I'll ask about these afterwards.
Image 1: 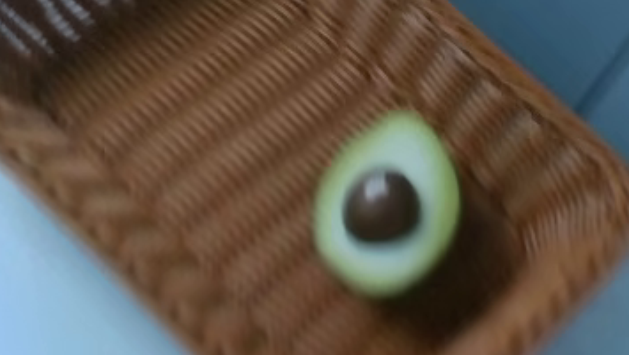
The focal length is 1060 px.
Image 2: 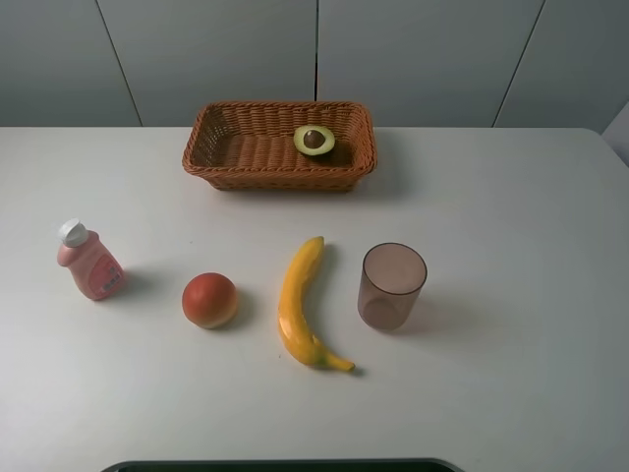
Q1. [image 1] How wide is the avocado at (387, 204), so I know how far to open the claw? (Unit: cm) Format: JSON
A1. {"answer_cm": 7.3}

